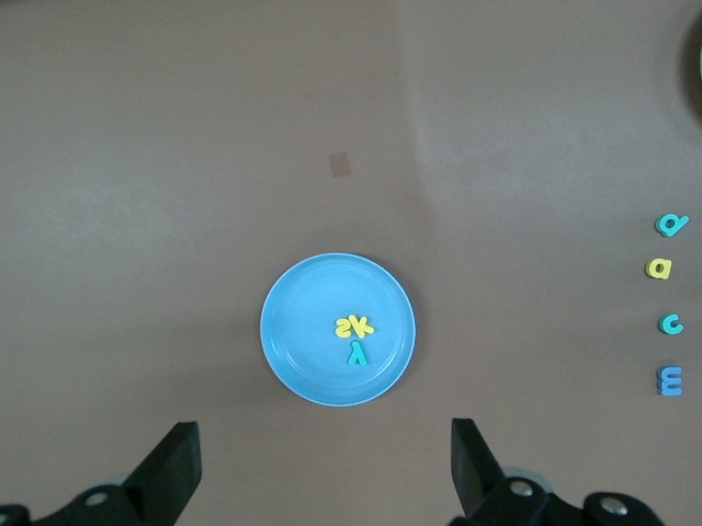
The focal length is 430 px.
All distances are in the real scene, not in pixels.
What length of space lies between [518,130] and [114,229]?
545 millimetres

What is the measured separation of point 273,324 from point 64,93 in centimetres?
41.9

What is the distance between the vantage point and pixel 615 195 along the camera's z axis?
1.712 ft

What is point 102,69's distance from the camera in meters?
0.557

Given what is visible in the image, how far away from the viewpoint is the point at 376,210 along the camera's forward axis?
1.791 feet

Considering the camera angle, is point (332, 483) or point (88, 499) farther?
point (332, 483)

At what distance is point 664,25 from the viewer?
502 mm

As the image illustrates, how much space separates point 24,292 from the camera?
0.592 m

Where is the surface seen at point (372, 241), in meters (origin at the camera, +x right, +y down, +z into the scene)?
(0.023, -0.034, 0.550)

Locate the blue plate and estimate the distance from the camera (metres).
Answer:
(298, 342), 0.562 metres

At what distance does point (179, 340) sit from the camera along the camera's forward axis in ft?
1.905

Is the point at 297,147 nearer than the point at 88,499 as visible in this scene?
No

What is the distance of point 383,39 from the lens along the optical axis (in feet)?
1.730

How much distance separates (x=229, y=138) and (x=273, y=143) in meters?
0.059

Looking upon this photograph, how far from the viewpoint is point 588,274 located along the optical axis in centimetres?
53.2

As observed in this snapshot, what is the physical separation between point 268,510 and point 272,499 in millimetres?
18

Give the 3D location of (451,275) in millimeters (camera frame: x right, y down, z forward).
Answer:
(124, 10, 545)

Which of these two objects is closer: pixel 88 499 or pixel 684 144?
pixel 88 499
